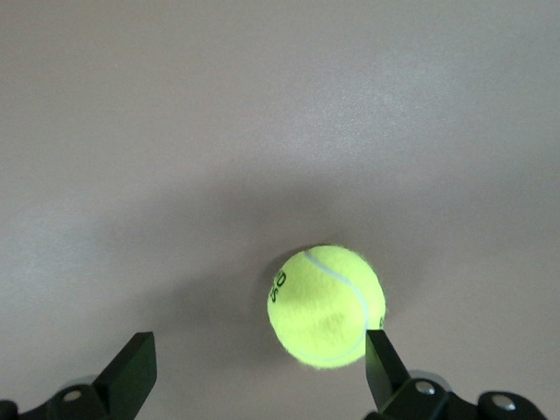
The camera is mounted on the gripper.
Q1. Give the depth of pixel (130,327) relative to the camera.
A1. Around 256 mm.

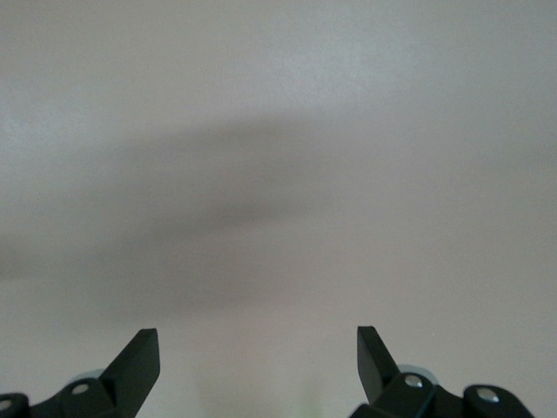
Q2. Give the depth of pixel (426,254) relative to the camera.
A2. Around 530 mm.

